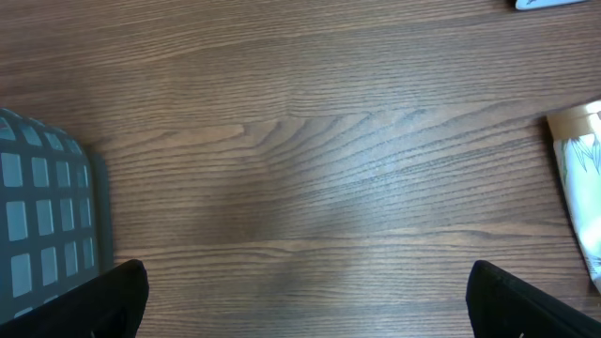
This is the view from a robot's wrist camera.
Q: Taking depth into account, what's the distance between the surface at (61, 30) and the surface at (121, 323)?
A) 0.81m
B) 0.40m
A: B
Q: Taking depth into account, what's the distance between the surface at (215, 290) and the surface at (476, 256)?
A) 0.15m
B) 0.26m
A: B
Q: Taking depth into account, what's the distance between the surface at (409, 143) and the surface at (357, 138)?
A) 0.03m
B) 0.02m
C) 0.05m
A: C
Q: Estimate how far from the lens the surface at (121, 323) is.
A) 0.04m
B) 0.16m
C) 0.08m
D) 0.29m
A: C
